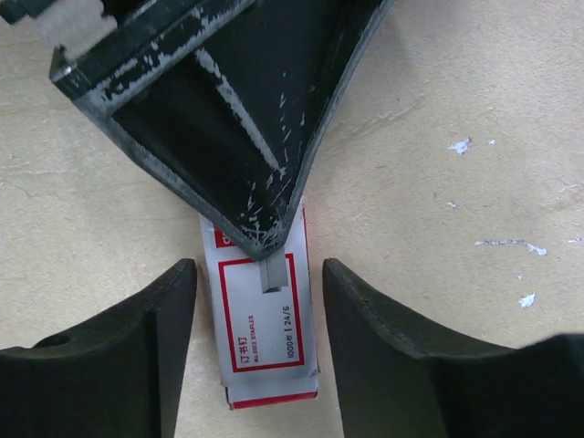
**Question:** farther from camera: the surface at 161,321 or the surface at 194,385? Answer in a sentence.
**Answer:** From the camera's viewpoint, the farther of the surface at 161,321 and the surface at 194,385 is the surface at 194,385.

